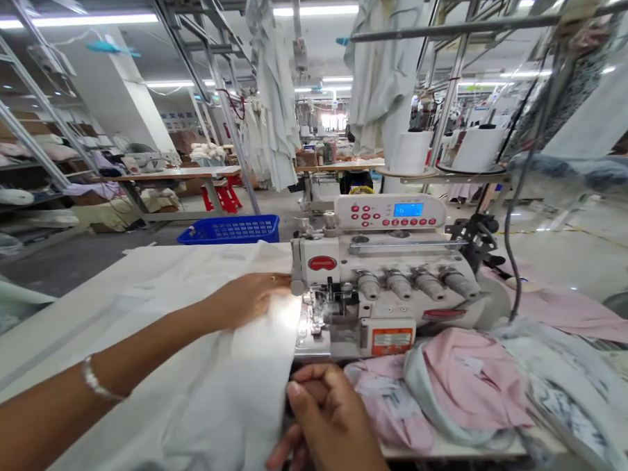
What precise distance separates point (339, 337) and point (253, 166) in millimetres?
2892

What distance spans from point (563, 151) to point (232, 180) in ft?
16.83

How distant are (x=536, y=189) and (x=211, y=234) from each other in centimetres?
227.9

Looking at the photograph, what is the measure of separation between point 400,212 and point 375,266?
112 mm

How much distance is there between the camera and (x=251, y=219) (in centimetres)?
208.8

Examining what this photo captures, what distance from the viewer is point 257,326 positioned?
11.26 inches

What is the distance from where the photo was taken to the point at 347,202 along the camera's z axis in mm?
300

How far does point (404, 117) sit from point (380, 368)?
94.8cm

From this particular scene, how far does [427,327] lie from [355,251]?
19.2 cm

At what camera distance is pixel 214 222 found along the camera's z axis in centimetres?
214.7

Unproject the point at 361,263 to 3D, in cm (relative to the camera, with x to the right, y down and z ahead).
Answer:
(5.8, 4.4, 26.8)

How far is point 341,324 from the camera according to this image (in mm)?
302

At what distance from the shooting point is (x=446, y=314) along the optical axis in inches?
11.66

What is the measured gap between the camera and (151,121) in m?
3.67

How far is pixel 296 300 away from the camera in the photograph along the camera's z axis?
32.3 cm

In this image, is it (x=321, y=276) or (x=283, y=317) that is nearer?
(x=321, y=276)

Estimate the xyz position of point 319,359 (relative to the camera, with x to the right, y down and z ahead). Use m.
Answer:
(0.006, 0.194, 0.266)

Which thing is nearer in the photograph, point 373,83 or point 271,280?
point 271,280

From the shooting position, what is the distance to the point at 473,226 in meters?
0.31

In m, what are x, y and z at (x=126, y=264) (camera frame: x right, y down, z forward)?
(-0.529, 0.106, 0.656)

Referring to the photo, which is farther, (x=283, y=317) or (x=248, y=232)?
(x=248, y=232)

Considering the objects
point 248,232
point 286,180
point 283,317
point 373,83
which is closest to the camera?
point 283,317

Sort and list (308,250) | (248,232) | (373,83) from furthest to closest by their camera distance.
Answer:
(248,232), (373,83), (308,250)
